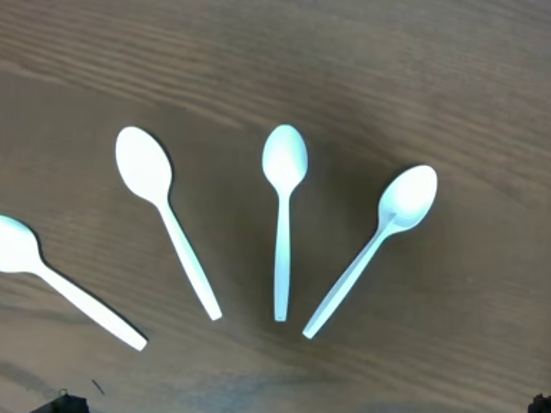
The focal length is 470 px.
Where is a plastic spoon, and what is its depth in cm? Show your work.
Location: (143, 162)
Opposite edges: (124, 128), (220, 318)
Size in pixels = sqrt((220 - 124)^2 + (318 - 128)^2) = 213 px
True size ≈ 17.0 cm
Depth = focal length * true size / size in pixels = 470 * 17.0 / 213 = 37.5 cm
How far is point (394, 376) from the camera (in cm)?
34.4
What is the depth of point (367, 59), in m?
0.423
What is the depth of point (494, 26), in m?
0.446
